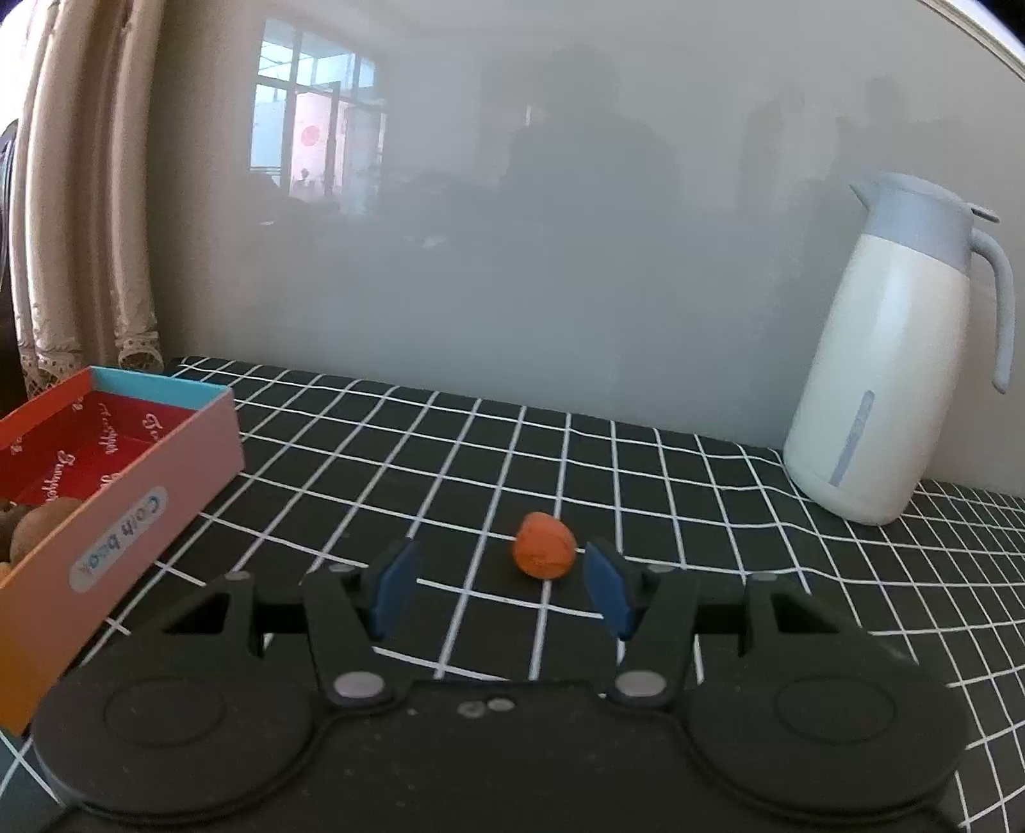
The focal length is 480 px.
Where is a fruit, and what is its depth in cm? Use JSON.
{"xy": [542, 544], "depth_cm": 22.0}
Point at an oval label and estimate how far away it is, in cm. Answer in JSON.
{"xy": [122, 541], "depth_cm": 16.7}
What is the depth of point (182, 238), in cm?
41.6
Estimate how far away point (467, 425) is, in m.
0.366
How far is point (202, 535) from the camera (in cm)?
22.0
